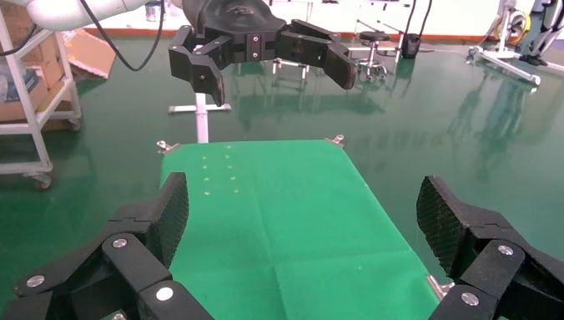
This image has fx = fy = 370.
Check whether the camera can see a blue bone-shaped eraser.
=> Nope
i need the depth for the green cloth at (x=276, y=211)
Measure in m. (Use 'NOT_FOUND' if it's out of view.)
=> About 0.963 m
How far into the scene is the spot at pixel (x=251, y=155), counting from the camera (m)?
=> About 1.192 m
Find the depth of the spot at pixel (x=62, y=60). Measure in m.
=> About 2.224 m
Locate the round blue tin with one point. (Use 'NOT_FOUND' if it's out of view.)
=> NOT_FOUND
